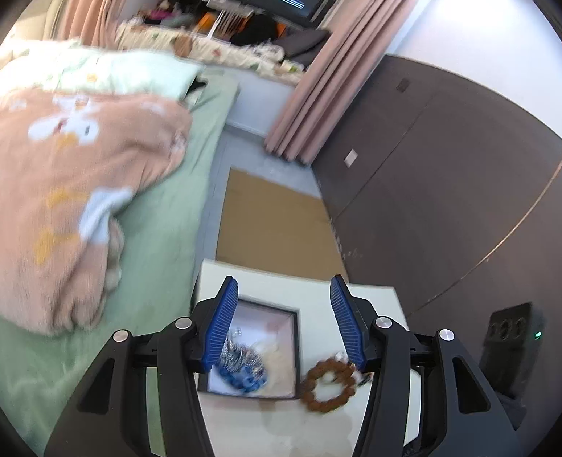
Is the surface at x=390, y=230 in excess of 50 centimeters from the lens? yep
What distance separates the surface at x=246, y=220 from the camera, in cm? 109.8 centimeters
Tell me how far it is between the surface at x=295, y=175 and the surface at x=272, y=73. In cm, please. 79.7 centimeters
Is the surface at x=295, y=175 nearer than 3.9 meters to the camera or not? yep
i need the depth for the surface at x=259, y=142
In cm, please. 170.4 centimeters
